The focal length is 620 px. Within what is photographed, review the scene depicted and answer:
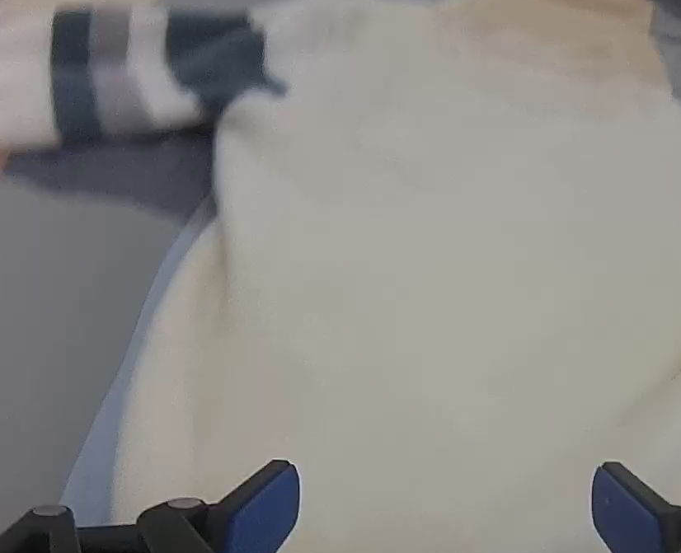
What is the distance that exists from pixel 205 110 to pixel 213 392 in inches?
9.16

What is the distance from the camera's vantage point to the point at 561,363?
36.2 centimetres

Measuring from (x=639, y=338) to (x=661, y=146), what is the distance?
26.8 centimetres

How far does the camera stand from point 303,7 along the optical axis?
0.540 meters

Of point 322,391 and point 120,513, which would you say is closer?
point 120,513

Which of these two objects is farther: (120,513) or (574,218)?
(574,218)

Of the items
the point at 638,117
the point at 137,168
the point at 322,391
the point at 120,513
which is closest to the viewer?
the point at 120,513

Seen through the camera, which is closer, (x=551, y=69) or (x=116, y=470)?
(x=116, y=470)

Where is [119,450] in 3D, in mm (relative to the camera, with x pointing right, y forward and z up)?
(-119, 301, -87)

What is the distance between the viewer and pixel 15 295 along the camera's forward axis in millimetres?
349

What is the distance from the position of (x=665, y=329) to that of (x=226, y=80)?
0.378 m

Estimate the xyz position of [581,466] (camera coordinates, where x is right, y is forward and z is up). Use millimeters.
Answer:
(133, 317, -106)

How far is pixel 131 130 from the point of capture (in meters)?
0.450

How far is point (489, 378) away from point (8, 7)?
0.615m

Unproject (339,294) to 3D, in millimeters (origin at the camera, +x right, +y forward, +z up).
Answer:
(-1, 371, -11)

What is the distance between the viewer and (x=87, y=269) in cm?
37.0

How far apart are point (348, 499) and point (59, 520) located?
0.224 m

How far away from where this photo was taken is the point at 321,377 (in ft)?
1.102

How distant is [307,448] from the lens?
1.011 feet

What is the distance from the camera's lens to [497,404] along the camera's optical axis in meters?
0.339

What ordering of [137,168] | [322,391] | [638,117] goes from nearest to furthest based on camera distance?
[322,391]
[137,168]
[638,117]

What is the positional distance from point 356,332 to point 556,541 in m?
0.162

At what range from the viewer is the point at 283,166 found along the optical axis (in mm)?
426
